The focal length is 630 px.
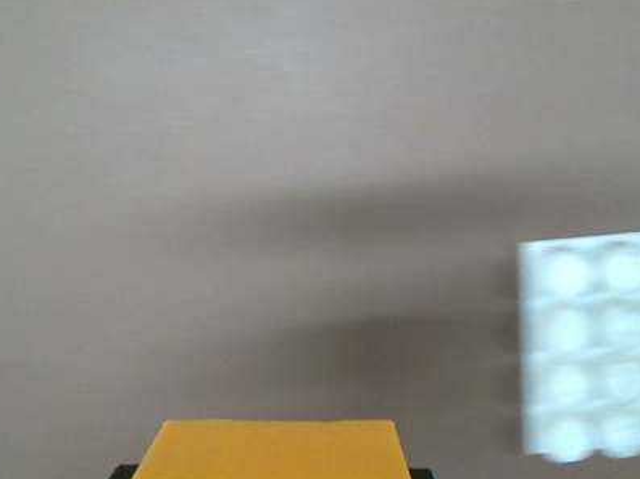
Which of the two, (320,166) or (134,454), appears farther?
(134,454)

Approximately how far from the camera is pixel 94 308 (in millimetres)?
351

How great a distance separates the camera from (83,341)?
1.163 feet

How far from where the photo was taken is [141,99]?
0.329m

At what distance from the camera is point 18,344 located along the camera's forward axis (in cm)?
35.5

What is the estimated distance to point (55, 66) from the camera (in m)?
0.327

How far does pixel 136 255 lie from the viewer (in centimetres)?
34.5

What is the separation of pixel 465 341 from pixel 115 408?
0.678 ft

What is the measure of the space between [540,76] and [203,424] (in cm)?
25.5

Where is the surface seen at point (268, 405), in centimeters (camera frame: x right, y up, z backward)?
(-3.0, -9.6, -36.0)

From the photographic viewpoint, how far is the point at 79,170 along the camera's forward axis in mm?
337

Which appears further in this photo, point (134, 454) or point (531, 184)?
point (134, 454)

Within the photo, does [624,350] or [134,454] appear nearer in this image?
[624,350]

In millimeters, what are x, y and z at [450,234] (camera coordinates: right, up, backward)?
(71, 3, -341)

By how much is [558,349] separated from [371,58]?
186 millimetres

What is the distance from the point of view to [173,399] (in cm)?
36.0

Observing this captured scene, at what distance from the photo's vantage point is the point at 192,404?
0.360 metres

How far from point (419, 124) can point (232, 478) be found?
0.236 meters

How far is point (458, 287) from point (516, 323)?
0.128 ft

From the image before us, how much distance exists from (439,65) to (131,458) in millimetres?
284

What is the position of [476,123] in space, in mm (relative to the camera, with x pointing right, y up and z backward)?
(82, 61, -330)
